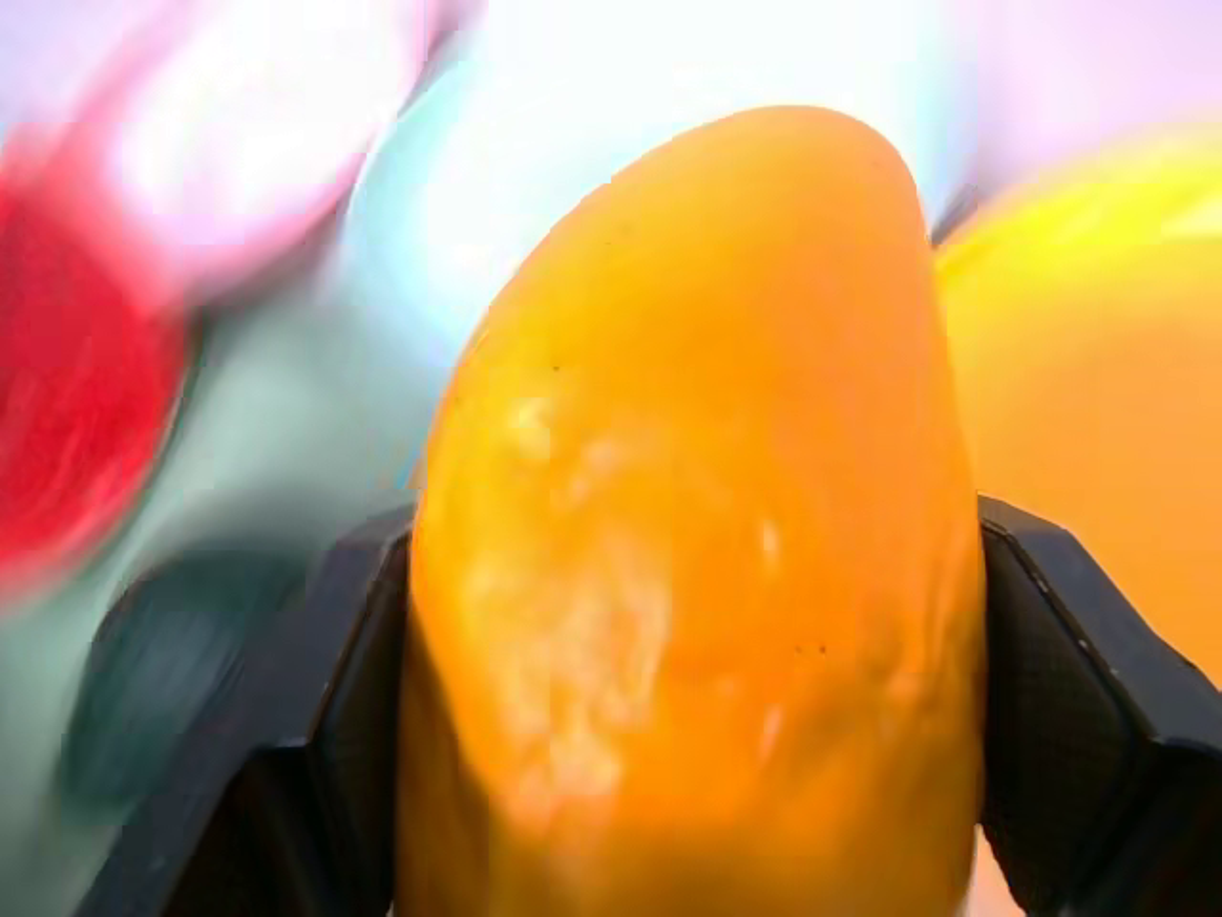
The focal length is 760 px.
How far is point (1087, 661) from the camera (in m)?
0.061
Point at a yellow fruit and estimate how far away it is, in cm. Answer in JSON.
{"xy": [697, 581], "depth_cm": 5.9}
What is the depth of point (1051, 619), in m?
0.065
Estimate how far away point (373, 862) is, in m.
0.064
